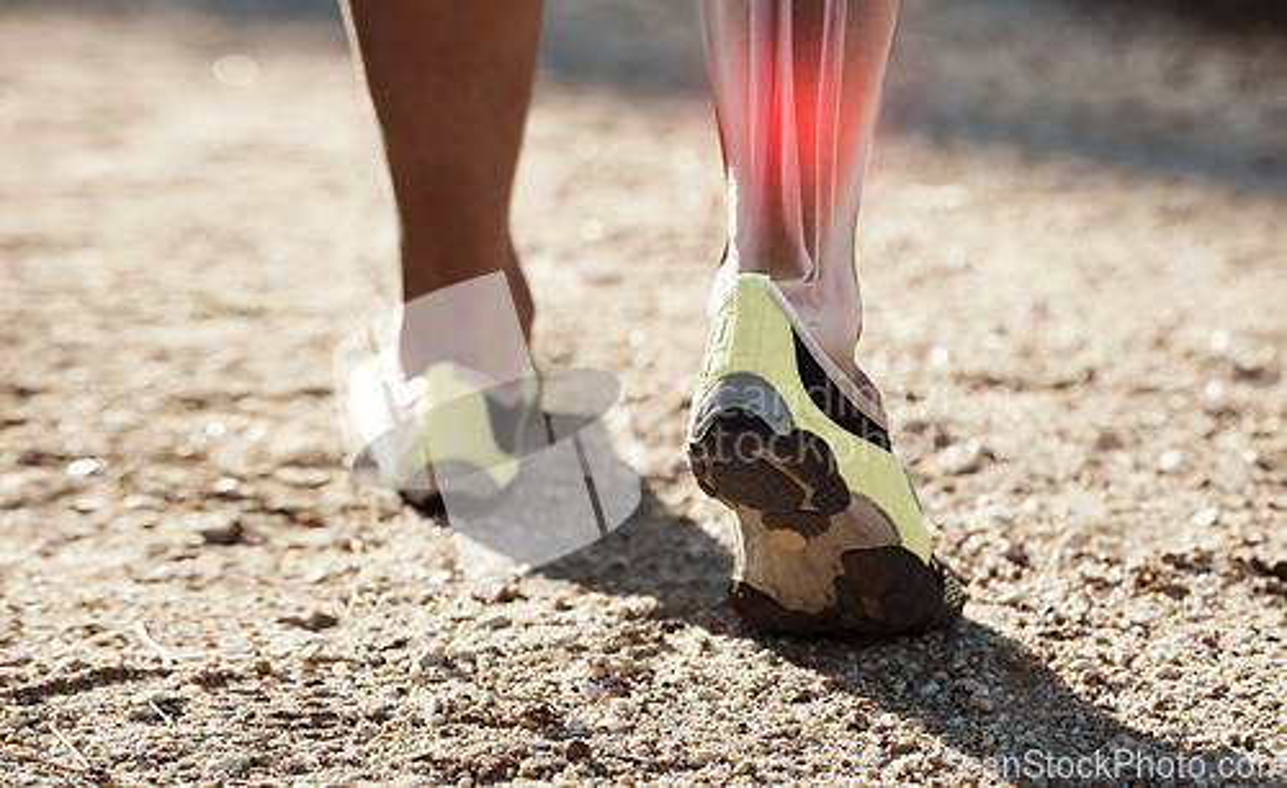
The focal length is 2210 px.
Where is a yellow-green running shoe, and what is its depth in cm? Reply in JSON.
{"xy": [809, 482], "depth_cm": 102.0}
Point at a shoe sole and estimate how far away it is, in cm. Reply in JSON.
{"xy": [812, 536], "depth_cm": 105.7}
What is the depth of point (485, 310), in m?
1.30
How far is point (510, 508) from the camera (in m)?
1.30
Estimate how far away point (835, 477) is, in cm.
102.8
